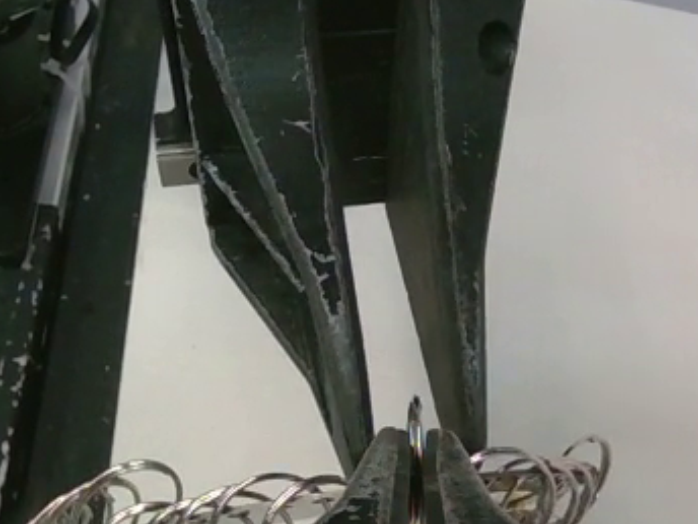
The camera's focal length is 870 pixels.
- For the log: distance between the surface at (x=220, y=224) and the surface at (x=366, y=218)?
- about 28.8 cm
- For the log: distance between the surface at (x=185, y=63) and the surface at (x=193, y=212)?
- about 30.0 cm
- For the log: distance between the surface at (x=595, y=74) and the surface at (x=35, y=187)?
- about 39.8 cm
- Depth of the surface at (x=35, y=187) from the viewer?
- about 45.6 cm
- Please determine whether the surface at (x=220, y=224) is closer to the camera than the surface at (x=193, y=212). Answer yes or no.
- yes
- farther from camera: the surface at (x=595, y=74) or the surface at (x=228, y=35)?
- the surface at (x=595, y=74)
- How much distance separates the camera from the surface at (x=185, y=63)?
- about 18.5 cm
